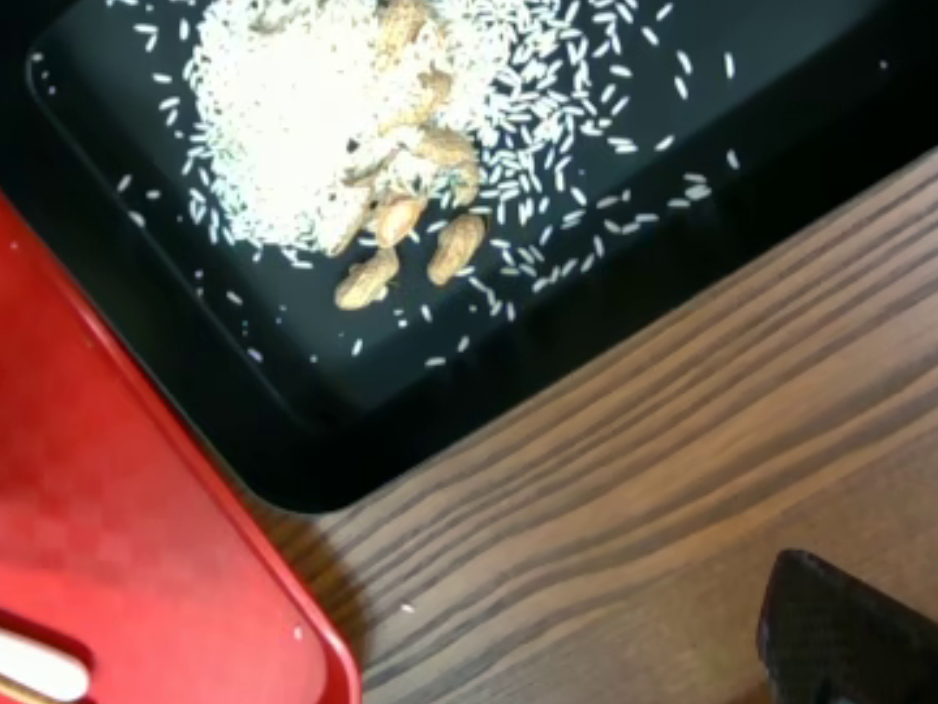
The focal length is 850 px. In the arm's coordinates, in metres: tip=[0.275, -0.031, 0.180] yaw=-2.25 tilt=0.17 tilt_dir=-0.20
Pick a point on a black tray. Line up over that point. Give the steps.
Black tray: at (892, 32)
Where the gripper would land: (403, 232)
Gap right in the image ≈ 0.141 m
Gap up in the image ≈ 0.062 m
Image right, in the arm's axes = (cos(yaw), sin(yaw)) = (cos(-2.25), sin(-2.25)) = (-0.628, -0.778)
Image up, in the arm's axes = (-sin(yaw), cos(yaw)) = (0.778, -0.628)
Move = gap right · image right + gap up · image up = 0.141 · (-0.628, -0.778) + 0.062 · (0.778, -0.628) = (-0.040, -0.149) m
New position = tip + move = (0.275, -0.031) + (-0.040, -0.149) = (0.235, -0.180) m
Distance to move = √((-0.040)² + (-0.149)²) = 0.154 m
Lined up before the move (within 0.02 m)? 0.154 ≥ 0.02, so no
